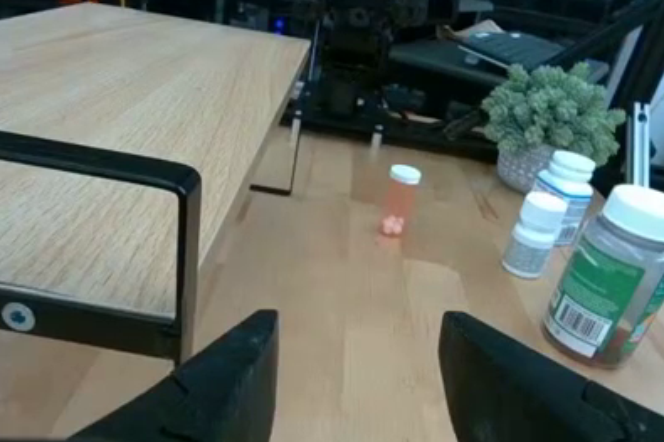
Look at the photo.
If the white cap located at (646, 212) stays put, which way does the small orange bottle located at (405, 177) go to reach it, right or left?
right
Will the fingertips go beyond the white cap located at (646, 212) if the gripper is pushed forward 17 inches? Write 1 for yes and 0 for no.
1
